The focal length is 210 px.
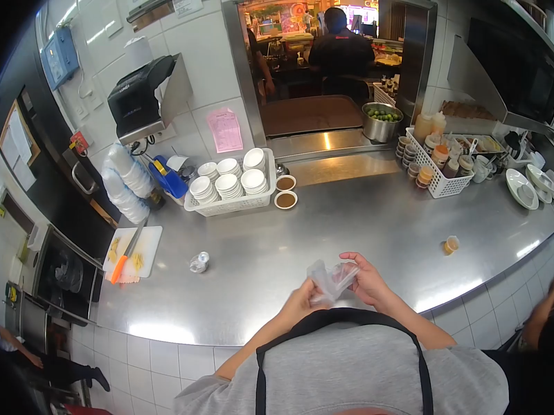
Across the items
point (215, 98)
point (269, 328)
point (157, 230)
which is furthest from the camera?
point (157, 230)

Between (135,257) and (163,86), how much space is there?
0.593 metres

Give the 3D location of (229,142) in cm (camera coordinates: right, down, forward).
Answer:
(-16.9, -22.6, 71.0)

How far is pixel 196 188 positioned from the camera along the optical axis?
66.7cm

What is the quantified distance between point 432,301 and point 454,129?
2.791ft

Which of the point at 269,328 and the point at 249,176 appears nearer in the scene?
the point at 269,328

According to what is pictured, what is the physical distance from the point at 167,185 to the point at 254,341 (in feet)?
1.827

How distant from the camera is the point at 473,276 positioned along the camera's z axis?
0.404 metres

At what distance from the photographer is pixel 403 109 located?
2.321ft

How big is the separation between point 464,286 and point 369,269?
364mm

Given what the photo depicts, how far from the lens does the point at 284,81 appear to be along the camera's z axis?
6.100 feet

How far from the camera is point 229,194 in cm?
67.1

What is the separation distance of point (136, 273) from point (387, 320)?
2.535ft

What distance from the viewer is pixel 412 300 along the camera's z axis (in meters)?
0.443

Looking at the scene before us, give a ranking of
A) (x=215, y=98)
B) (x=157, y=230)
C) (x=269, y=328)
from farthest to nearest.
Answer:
(x=157, y=230) > (x=215, y=98) > (x=269, y=328)

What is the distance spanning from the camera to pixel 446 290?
41.7cm

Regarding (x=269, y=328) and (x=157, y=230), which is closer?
(x=269, y=328)

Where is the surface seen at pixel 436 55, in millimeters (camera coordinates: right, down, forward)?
(539, -550, 440)

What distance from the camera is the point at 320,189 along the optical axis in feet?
2.357

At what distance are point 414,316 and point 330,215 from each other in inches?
15.48

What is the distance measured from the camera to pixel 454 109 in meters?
0.581

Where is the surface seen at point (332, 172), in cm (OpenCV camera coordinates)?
(21.0, -13.3, 78.5)
